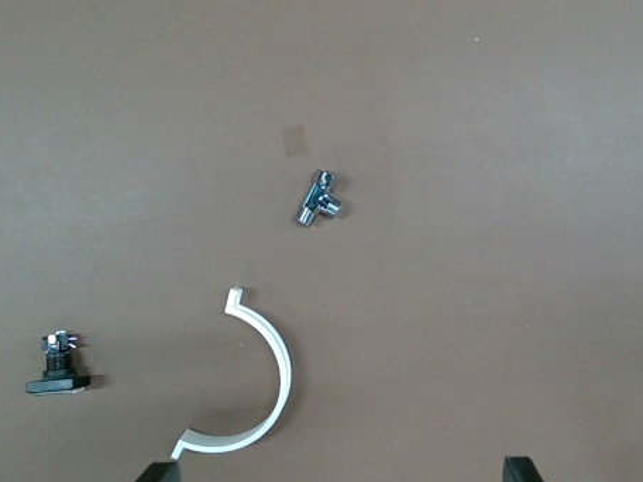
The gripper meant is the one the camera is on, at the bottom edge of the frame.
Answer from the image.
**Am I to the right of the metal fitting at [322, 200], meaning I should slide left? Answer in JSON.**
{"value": true}

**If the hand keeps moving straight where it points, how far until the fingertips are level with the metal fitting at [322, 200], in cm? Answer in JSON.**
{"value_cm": 40.9}

